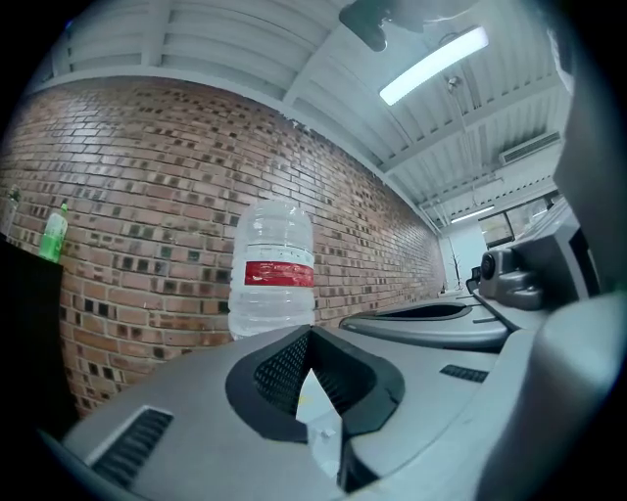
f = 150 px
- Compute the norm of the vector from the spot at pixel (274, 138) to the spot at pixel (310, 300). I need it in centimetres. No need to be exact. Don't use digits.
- One hundred twenty-five centimetres.
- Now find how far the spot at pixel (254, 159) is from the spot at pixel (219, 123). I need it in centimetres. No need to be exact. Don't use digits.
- Forty-four centimetres.
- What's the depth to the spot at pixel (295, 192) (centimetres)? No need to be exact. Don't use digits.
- Ninety-two centimetres.
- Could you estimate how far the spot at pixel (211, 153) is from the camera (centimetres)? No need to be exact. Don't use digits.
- Sixty-six centimetres.
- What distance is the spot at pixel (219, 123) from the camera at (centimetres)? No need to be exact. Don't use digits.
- Seventy-seven centimetres.
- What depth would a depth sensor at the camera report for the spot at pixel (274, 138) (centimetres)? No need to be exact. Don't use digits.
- One hundred three centimetres.
